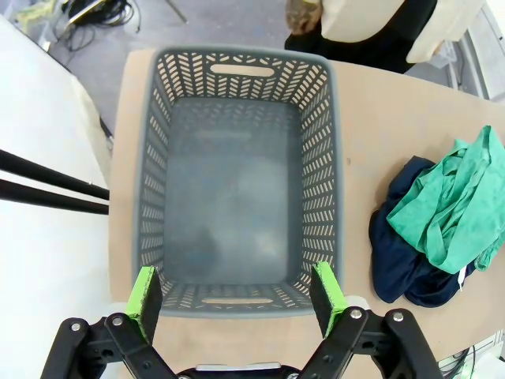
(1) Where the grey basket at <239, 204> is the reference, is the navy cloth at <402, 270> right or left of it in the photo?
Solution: Right.
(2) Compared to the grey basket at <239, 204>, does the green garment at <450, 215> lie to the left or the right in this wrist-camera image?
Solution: Right.
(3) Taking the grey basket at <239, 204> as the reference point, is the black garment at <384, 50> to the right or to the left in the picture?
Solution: Right.
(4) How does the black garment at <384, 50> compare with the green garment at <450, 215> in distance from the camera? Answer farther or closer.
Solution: Farther.
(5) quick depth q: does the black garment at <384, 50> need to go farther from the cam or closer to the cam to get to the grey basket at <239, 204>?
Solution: Closer.
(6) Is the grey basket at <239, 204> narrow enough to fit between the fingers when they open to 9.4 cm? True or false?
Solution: False.
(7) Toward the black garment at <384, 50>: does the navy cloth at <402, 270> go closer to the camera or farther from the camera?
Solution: Farther.
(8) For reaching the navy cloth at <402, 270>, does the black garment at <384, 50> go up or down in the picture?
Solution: Down.
